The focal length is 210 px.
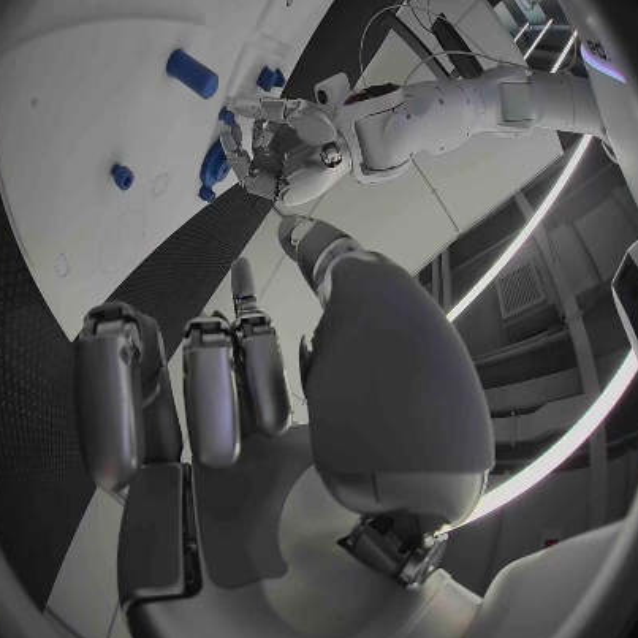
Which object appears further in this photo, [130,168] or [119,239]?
[119,239]

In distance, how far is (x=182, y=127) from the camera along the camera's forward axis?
5.89 inches

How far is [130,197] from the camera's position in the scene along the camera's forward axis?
0.139m

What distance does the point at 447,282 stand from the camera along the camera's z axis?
2.763 m

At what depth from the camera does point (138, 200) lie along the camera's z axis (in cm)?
15.2

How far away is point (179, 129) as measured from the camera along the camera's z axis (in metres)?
0.147

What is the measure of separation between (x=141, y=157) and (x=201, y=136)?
0.088 metres

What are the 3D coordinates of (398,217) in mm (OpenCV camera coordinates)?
(564, -560, 1388)

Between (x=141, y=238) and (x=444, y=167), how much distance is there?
162.4 centimetres

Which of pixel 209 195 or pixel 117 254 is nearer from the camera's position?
pixel 117 254

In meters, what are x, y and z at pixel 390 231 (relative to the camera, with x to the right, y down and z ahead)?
(0.511, -0.486, 1.429)

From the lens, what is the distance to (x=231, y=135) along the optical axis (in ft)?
0.711

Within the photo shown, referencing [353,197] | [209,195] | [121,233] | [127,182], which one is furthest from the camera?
[353,197]

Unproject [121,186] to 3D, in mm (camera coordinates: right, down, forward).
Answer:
(-144, -77, 101)

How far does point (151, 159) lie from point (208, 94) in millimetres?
86

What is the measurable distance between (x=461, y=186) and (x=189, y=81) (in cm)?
163.4

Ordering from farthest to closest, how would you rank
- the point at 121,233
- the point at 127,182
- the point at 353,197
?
the point at 353,197, the point at 121,233, the point at 127,182

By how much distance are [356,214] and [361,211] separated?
3.8 centimetres

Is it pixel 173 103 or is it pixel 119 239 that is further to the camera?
pixel 119 239

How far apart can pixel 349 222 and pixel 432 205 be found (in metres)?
0.628

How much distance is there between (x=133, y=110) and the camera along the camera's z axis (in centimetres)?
8.5

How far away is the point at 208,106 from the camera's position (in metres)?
0.161

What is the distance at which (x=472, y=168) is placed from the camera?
3.493 ft
